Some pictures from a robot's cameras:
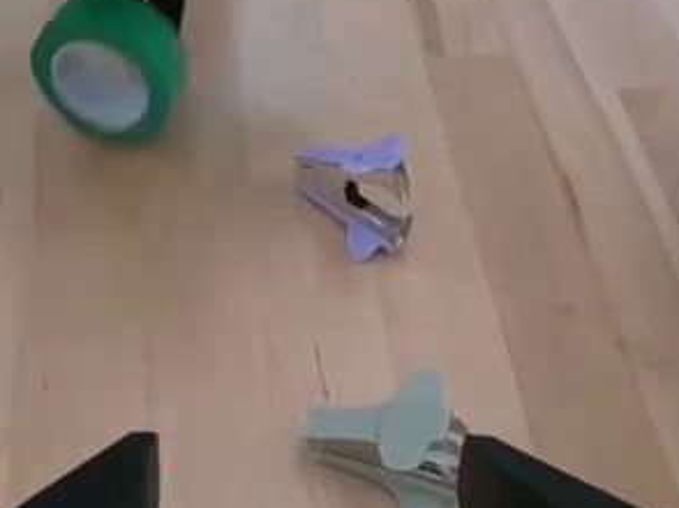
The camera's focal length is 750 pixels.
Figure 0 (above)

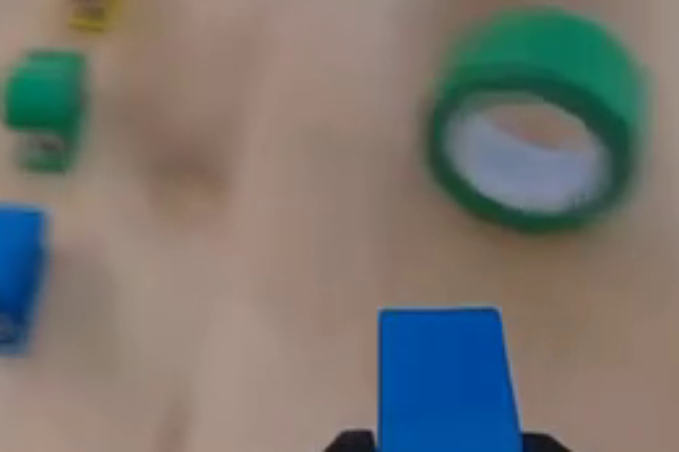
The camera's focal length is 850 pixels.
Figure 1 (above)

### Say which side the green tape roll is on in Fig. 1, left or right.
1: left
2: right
2

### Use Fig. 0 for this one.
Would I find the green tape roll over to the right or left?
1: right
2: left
2

